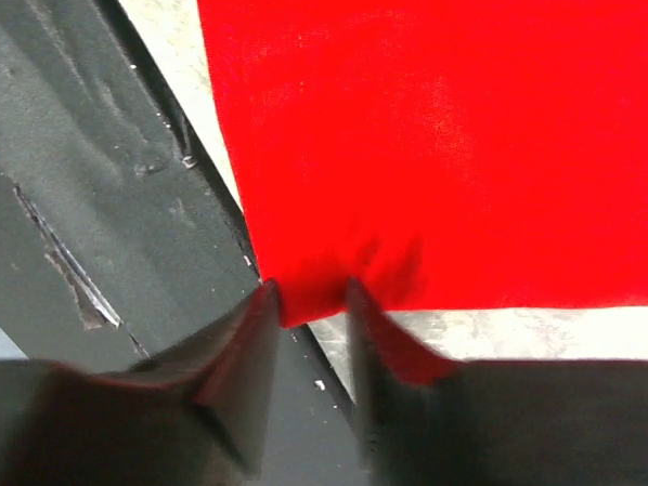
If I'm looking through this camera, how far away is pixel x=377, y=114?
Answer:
12.2 cm.
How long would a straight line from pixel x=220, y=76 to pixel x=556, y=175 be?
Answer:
10.3 cm.
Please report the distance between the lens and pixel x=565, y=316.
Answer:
15.2 cm.
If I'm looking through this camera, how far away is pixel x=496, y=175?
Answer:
12.4 cm.
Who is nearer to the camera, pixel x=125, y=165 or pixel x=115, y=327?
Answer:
Pixel x=125, y=165.
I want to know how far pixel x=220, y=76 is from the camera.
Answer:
12.5 cm.
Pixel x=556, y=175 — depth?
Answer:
12.3 cm.
